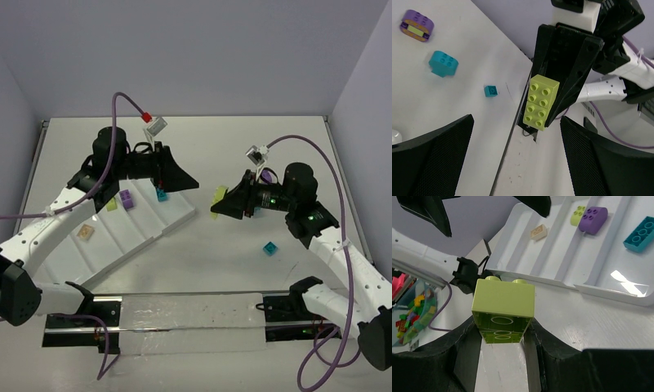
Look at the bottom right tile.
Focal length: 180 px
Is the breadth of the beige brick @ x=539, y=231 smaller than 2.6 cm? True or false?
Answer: False.
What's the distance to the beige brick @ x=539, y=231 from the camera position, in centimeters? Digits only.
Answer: 54.1
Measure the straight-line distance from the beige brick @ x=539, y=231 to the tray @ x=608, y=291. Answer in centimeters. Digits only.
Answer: 29.6
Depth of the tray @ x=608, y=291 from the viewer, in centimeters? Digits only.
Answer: 32.2
